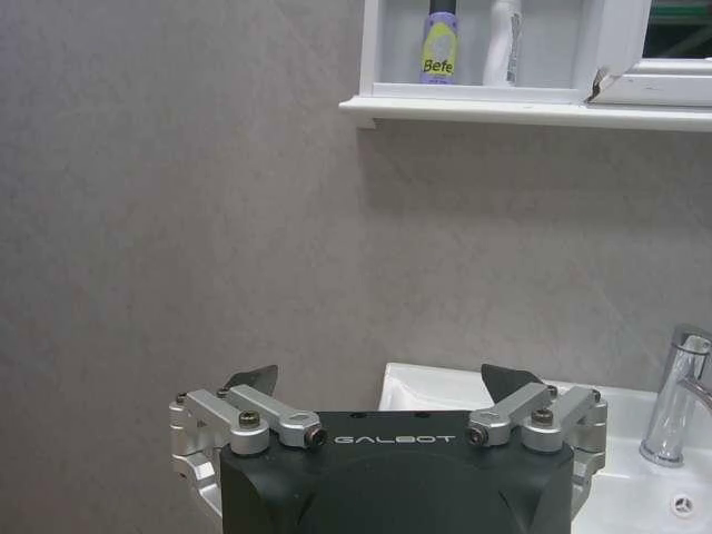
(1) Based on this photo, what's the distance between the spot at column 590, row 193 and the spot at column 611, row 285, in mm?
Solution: I get 137 mm.
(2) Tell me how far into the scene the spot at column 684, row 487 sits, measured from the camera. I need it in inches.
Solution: 21.5 in or so.
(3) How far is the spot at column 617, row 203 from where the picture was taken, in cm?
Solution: Its depth is about 61.0 cm.
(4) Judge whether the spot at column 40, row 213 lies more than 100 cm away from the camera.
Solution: no
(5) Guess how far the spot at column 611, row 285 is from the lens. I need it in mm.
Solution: 630 mm, roughly.
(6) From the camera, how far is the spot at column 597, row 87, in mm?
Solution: 491 mm, roughly.
